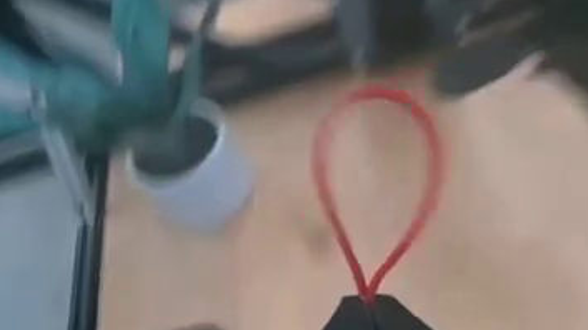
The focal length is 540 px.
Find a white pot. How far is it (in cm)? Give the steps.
Location: (199, 195)
Edges: (157, 207), (235, 143)
Size in pixels = √((235 - 157)² + (207 - 143)²) = 101 px
Actual size ≈ 9.0 cm
Depth = focal length · actual size / size in pixels = 540 · 9.0 / 101 = 48.1 cm
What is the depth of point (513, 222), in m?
0.435
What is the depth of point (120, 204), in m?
0.557
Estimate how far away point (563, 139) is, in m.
0.462
